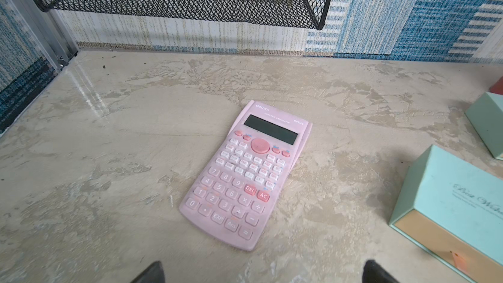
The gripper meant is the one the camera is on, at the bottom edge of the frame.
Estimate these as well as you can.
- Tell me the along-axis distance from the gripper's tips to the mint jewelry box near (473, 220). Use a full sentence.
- Looking down the gripper's axis, the fingertips are behind the mint jewelry box near (473, 220) by 5.0 centimetres.
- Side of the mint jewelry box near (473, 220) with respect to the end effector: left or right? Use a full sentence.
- In this image, the mint jewelry box near (473, 220) sits on the gripper's right.
